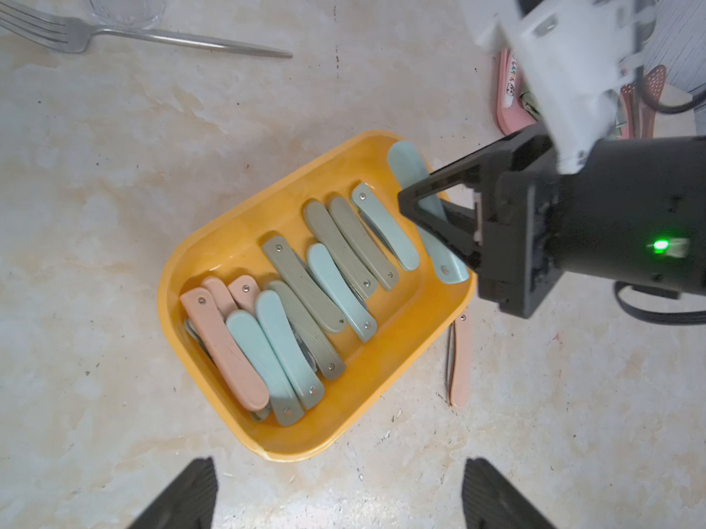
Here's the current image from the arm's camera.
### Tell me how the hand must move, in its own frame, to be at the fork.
Go 20.1 centimeters to the left, 12.5 centimeters up and 24.8 centimeters forward.

